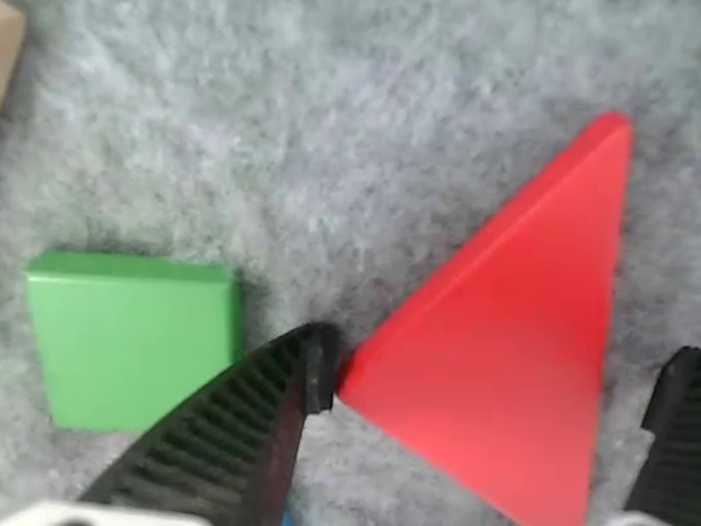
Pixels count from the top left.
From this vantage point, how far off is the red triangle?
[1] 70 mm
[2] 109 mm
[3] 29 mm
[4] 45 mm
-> 2
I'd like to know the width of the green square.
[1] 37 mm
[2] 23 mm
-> 1
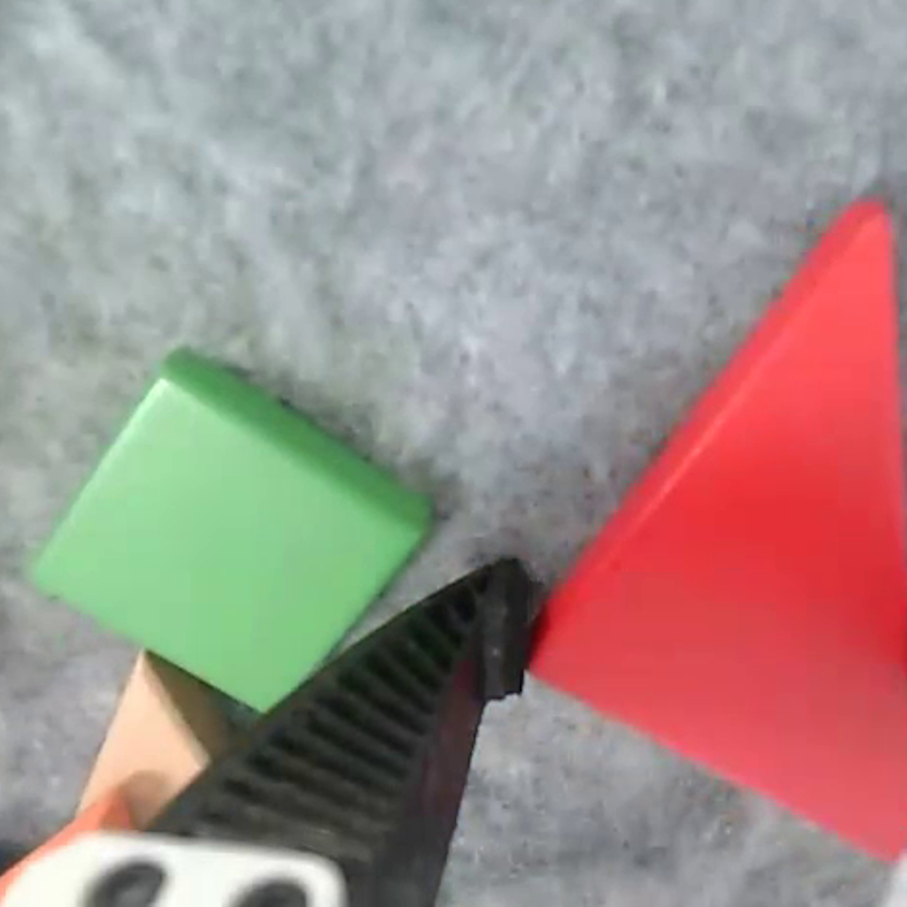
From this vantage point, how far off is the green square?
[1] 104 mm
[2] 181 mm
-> 1
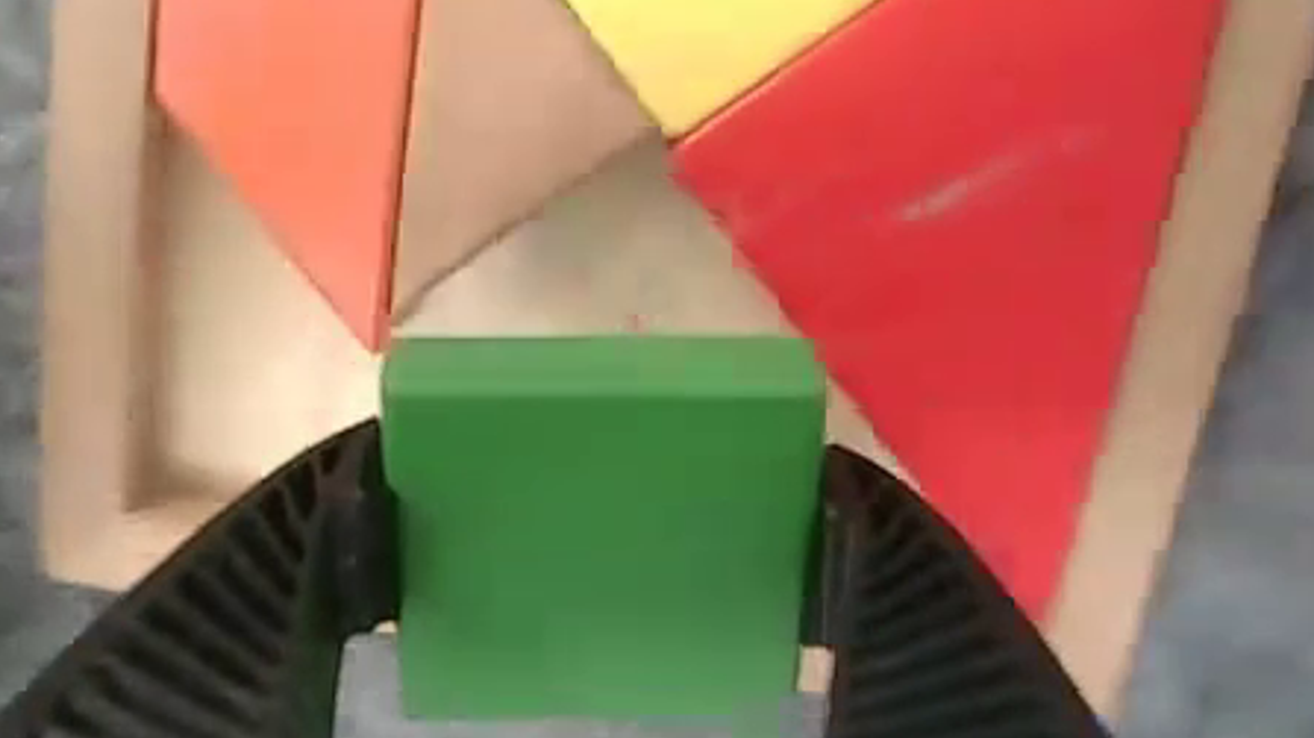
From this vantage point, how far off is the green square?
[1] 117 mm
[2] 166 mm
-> 1
